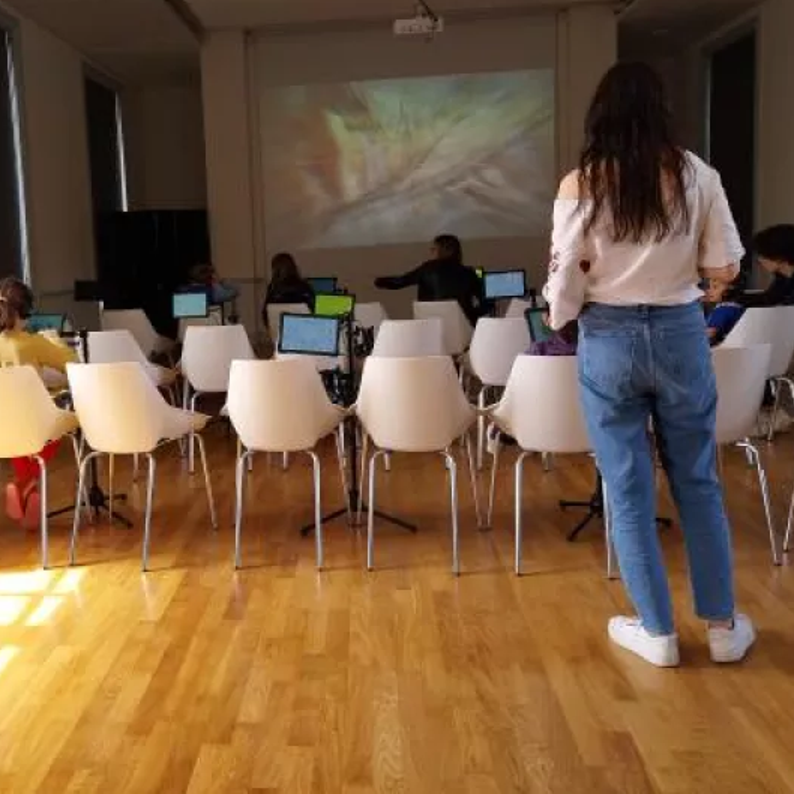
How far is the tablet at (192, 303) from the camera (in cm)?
626.2
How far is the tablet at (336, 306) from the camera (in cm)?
469.9
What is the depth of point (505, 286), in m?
6.88
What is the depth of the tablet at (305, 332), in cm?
430.5
